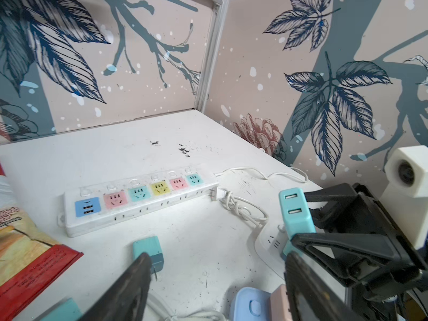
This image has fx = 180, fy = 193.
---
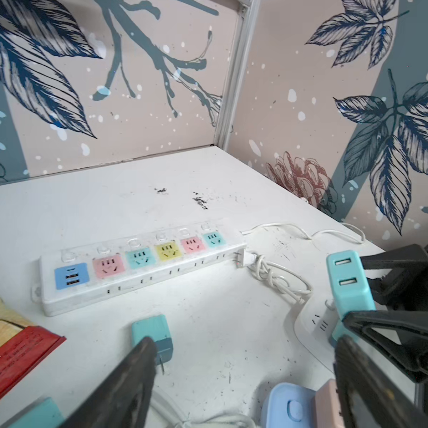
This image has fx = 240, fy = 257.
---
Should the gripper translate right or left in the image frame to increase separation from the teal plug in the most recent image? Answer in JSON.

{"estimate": "left"}

